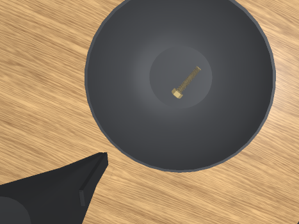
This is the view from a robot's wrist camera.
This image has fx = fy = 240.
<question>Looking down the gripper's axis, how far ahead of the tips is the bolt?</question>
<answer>21 centimetres</answer>
